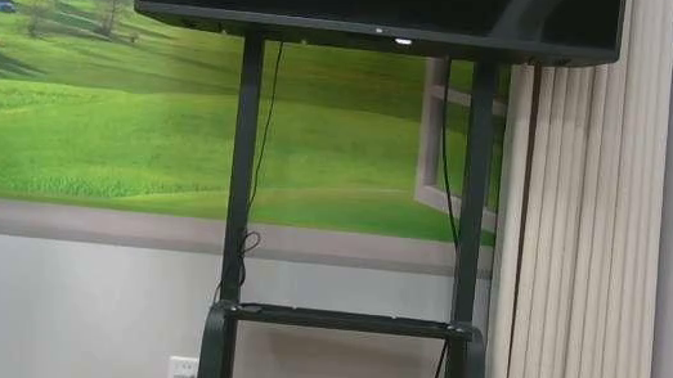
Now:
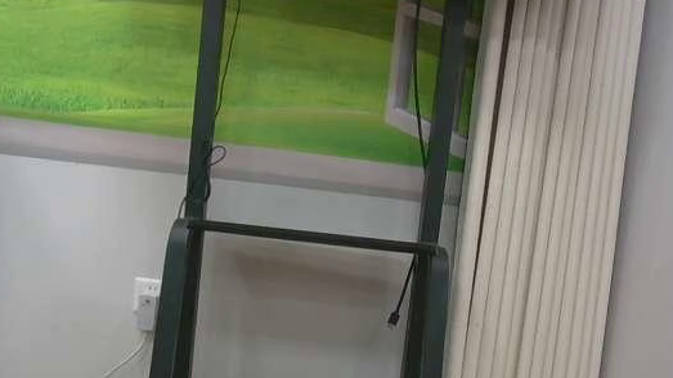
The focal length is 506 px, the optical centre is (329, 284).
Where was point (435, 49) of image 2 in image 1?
[463, 128]
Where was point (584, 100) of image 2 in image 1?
[615, 178]
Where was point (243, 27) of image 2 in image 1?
[277, 113]
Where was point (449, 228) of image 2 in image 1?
[483, 302]
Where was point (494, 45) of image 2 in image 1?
[522, 126]
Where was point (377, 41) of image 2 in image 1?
[405, 123]
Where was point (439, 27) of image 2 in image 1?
[467, 107]
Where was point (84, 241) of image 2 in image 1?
[121, 321]
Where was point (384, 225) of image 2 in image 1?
[416, 301]
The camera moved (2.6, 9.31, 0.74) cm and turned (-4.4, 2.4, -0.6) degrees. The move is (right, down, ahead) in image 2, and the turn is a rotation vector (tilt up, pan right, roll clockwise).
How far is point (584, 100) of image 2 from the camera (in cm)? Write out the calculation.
Same point in image 1: (615, 178)
Lens distortion: small
Corrected for the turn = (615, 178) rotated by (4.4, -2.4, 0.6) degrees = (594, 143)
Parallax in y = 143 - 100 = 43 px
Pixels from centre = 143 - 284 = -141 px
Depth = (focal length * move down - pixels from centre * move ahead) / parallax = (506 * 9.31 - (-141) * 0.74) / 43 = (4710.86 - (-104.34)) / 43 = 4815.2 / 43 = 112.0 cm
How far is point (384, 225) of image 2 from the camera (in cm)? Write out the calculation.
Same point in image 1: (416, 301)
Lens distortion: small
Corrected for the turn = (416, 301) rotated by (4.4, -2.4, 0.6) degrees = (394, 263)
Parallax in y = 263 - 225 = 38 px
Pixels from centre = 263 - 284 = -21 px
Depth = (focal length * move down - pixels from centre * move ahead) / parallax = (506 * 9.31 - (-21) * 0.74) / 38 = (4710.86 - (-15.54)) / 38 = 4726.4 / 38 = 124.4 cm
